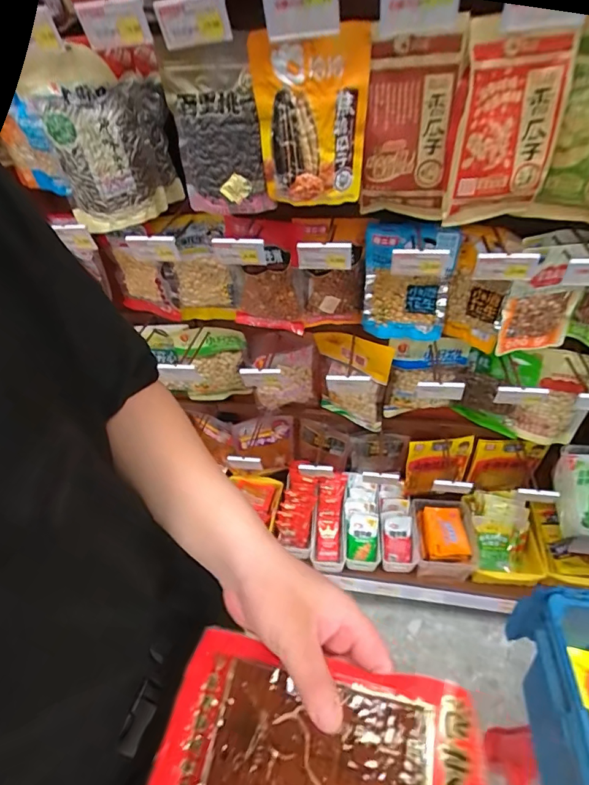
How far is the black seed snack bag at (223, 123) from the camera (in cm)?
63.5
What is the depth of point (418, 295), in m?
0.840
